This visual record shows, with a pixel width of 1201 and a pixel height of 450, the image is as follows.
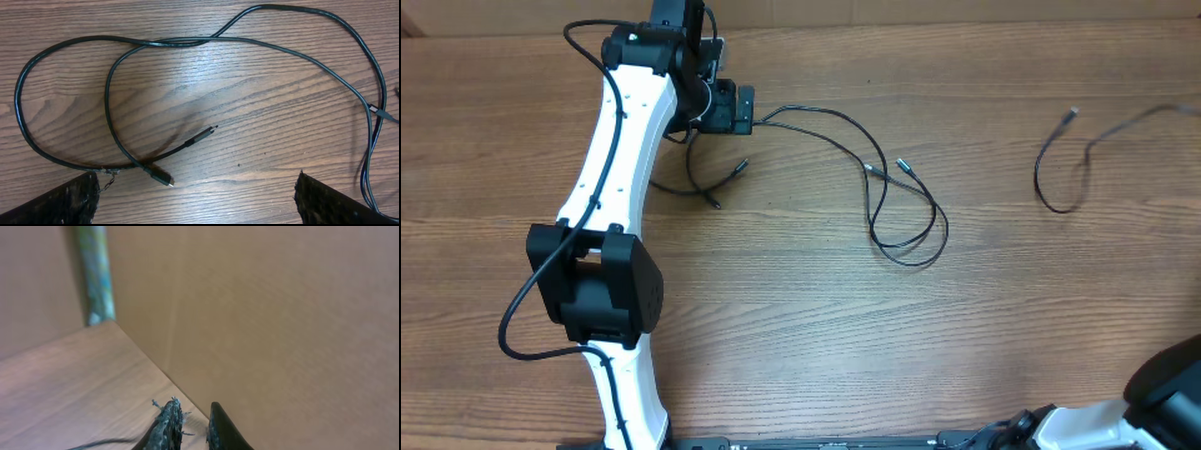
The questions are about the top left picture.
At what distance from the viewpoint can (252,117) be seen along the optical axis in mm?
250

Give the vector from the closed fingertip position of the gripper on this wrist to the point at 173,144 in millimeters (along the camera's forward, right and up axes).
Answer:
(147, -31, -5)

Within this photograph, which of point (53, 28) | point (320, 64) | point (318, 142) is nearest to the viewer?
point (53, 28)

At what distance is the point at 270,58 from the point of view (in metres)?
0.241

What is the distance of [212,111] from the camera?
24.2 cm

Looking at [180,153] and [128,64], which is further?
[180,153]

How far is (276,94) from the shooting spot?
249mm

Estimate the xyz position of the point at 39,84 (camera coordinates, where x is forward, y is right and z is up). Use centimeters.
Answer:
(21.1, -16.9, 3.0)

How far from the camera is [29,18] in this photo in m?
0.201

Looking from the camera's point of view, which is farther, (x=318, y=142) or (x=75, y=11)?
(x=318, y=142)

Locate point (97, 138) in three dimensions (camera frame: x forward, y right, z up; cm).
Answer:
(22.9, -11.6, -2.9)

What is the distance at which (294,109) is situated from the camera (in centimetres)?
25.6

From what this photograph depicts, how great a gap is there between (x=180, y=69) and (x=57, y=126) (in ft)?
0.489

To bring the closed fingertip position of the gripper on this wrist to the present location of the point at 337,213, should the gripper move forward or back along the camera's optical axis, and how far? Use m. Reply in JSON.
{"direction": "back", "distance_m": 0.027}

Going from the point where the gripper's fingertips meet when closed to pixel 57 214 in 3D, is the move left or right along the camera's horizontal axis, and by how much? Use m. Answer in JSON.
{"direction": "left", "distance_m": 0.047}

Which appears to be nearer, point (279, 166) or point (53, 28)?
point (53, 28)

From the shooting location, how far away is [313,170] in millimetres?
275

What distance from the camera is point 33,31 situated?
203 mm

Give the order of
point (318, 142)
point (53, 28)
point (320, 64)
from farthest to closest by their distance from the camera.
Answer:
point (318, 142), point (320, 64), point (53, 28)

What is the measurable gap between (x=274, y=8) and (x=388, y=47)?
0.536 ft

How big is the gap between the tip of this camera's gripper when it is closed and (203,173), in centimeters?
16.4

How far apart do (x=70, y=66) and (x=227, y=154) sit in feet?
0.667

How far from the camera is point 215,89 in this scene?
0.238m

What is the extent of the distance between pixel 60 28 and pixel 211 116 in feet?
0.608

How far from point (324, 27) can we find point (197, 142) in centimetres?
20.8

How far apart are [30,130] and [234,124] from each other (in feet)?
0.746

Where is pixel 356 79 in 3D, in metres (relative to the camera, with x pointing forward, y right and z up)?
(0.261, 0.203, 0.043)
